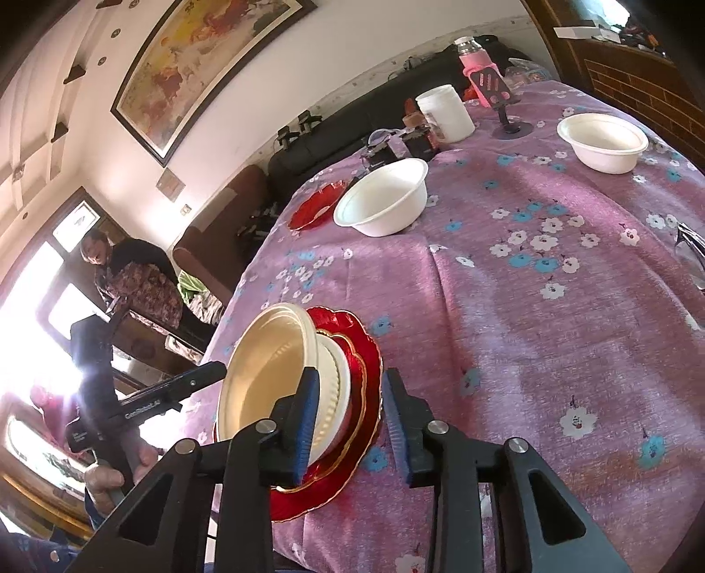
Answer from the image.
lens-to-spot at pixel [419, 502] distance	0.14 m.
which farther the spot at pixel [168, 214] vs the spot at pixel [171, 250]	The spot at pixel [171, 250].
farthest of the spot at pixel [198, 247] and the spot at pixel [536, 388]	The spot at pixel [198, 247].
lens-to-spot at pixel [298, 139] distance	1.55 m.
